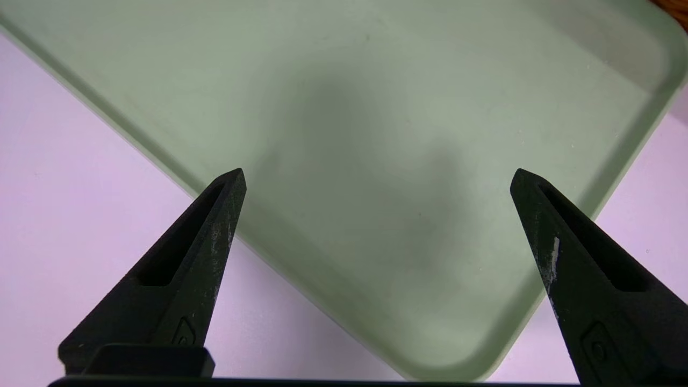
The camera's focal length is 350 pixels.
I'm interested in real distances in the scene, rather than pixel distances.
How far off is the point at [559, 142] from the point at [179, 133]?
22.6cm

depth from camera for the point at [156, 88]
20.7cm

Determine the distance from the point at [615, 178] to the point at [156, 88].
27.7cm

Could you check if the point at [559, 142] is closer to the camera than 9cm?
no

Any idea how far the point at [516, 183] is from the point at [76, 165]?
22.8cm

